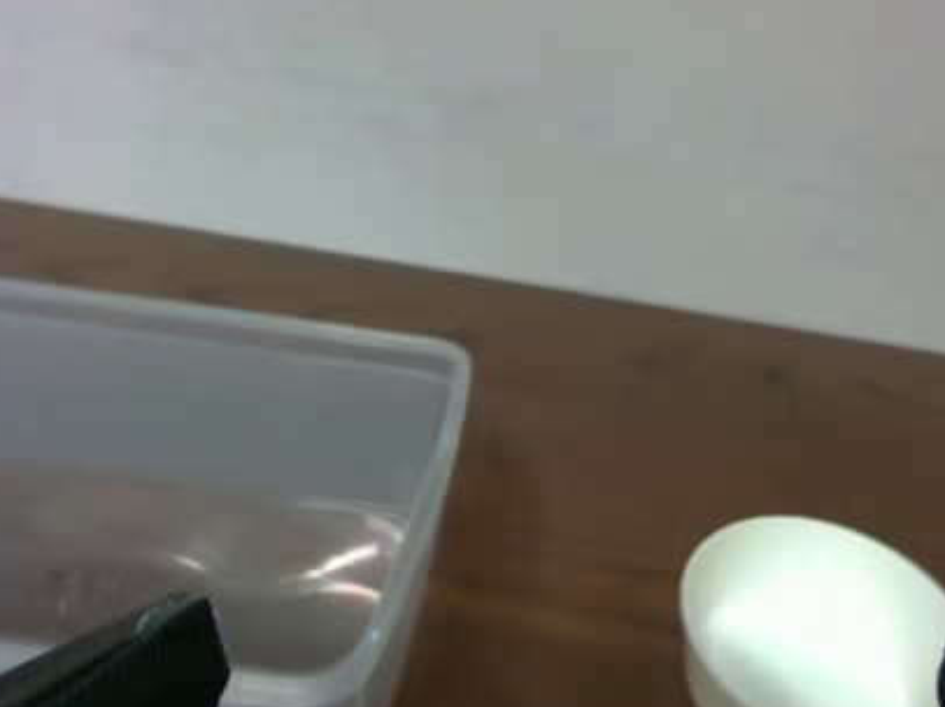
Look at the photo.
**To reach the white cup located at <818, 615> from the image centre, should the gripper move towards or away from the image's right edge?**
towards

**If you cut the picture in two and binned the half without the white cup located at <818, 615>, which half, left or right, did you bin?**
left

